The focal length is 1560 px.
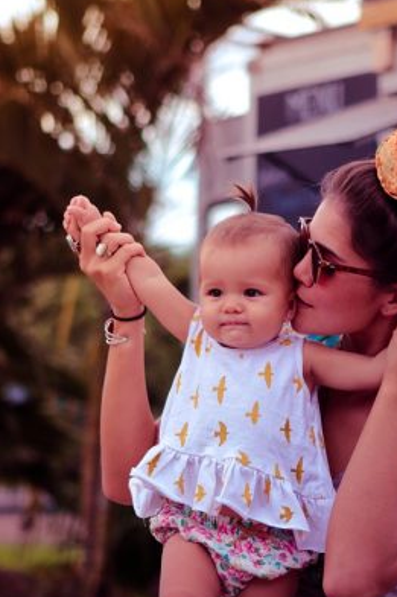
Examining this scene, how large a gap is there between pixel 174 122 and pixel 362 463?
7329 mm

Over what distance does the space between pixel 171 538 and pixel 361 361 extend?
1.23 ft

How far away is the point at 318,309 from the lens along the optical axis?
2294mm

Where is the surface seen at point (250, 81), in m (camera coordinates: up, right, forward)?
(1.06, 0.25, 7.65)

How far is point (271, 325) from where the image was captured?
7.44 feet

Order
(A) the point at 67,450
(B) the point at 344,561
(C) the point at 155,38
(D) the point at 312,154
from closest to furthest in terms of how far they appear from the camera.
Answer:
(B) the point at 344,561
(D) the point at 312,154
(C) the point at 155,38
(A) the point at 67,450

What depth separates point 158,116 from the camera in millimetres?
9266

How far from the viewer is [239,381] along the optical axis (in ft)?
7.36

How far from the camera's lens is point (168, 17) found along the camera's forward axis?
29.2ft

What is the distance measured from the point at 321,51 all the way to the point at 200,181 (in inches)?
60.4

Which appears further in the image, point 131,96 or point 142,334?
point 131,96

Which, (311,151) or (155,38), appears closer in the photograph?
(311,151)

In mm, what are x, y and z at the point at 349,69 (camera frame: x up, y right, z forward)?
(1040, 684, 7086)

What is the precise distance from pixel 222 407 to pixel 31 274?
869 centimetres

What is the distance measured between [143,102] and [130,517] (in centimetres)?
279

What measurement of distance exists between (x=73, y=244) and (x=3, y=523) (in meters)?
19.2

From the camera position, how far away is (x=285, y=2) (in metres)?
8.85

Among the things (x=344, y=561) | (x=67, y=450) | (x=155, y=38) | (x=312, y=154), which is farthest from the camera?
(x=67, y=450)

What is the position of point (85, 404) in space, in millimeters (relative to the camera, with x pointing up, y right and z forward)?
(-827, -880, 12240)

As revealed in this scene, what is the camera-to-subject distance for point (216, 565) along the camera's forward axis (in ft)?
7.21

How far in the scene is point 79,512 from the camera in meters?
10.4

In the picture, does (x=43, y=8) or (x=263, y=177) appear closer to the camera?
(x=263, y=177)

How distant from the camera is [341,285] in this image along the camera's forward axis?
2258mm
